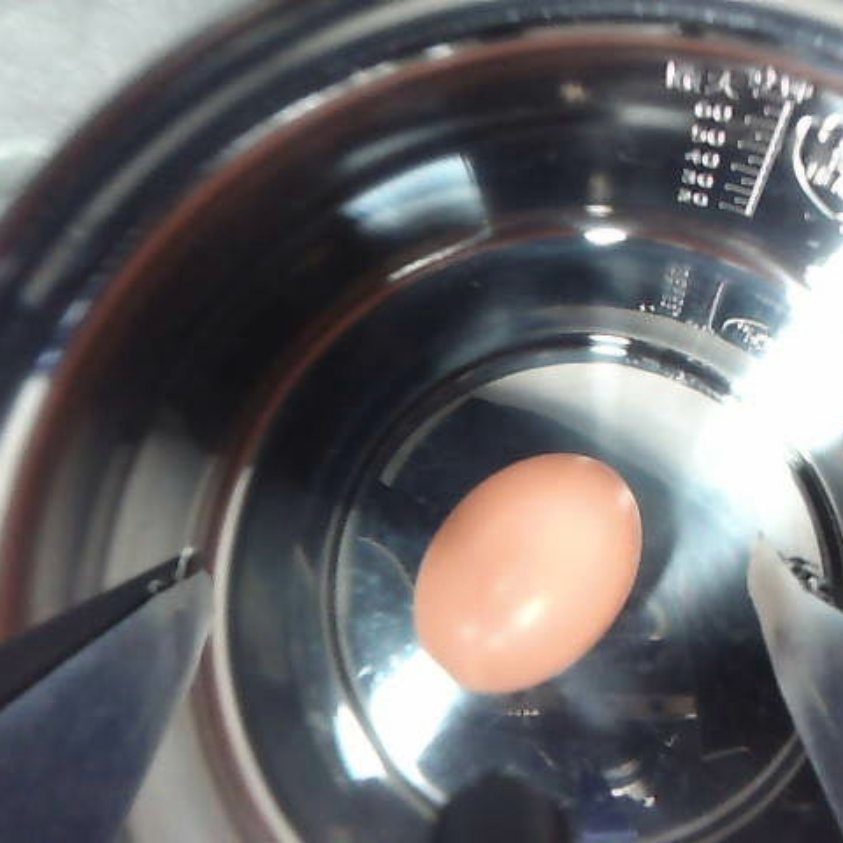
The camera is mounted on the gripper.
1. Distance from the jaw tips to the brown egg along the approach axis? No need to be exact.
It's 22 mm.
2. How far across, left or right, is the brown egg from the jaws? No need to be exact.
Should be 9 mm right.
